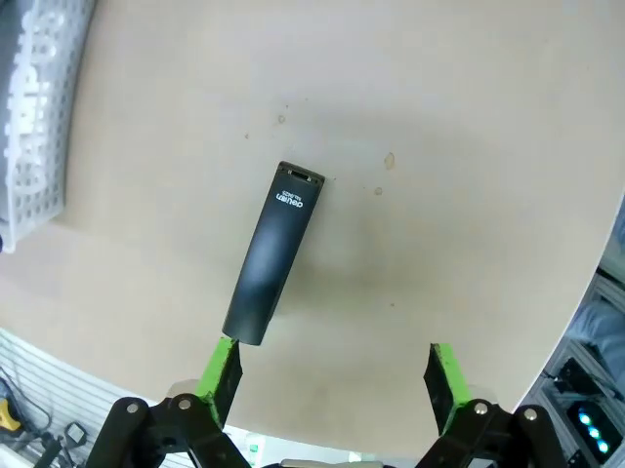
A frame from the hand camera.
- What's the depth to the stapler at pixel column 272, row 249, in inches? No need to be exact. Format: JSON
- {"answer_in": 9}
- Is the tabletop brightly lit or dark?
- Brightly lit
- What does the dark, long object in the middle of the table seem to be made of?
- Its outer casing seems to be made of smooth plastic.
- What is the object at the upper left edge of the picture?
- A white plastic basket
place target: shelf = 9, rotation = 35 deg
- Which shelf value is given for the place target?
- The place target gives shelf 9.
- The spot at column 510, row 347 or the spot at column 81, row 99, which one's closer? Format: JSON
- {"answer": "spot at column 81, row 99"}
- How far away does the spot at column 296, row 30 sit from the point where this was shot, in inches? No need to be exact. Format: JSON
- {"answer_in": 9}
